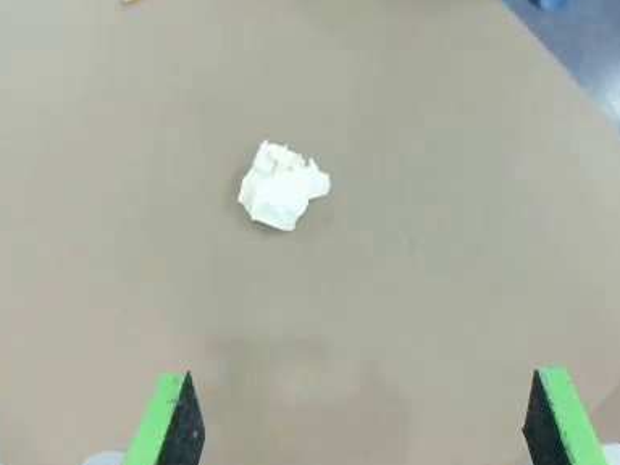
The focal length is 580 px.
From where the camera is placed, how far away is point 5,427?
389 millimetres

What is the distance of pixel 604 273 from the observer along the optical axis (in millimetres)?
459

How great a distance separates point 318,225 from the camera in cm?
44.9

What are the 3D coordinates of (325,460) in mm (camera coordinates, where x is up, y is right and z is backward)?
(-166, 9, -405)

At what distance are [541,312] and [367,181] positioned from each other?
17.7 cm

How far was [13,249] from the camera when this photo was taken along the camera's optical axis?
42.3cm

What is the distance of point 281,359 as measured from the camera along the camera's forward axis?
0.421 metres

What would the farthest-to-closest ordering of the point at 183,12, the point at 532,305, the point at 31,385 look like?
1. the point at 183,12
2. the point at 532,305
3. the point at 31,385

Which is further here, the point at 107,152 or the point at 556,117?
the point at 556,117

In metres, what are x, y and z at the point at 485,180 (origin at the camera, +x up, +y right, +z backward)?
(0.044, 0.145, -0.470)

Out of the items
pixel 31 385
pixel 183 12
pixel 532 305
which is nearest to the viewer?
pixel 31 385

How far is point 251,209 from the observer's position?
43.4cm

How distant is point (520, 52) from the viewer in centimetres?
50.8

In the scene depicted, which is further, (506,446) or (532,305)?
(532,305)

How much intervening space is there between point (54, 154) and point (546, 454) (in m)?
0.437

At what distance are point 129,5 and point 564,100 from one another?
0.408 metres

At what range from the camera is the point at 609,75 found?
1.561m

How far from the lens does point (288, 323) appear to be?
1.404 feet

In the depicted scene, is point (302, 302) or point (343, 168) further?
point (343, 168)

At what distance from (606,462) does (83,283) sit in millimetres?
400

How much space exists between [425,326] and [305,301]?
93 mm

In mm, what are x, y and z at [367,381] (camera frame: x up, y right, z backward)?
(-110, 41, -422)

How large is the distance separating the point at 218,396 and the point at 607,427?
1.033 feet
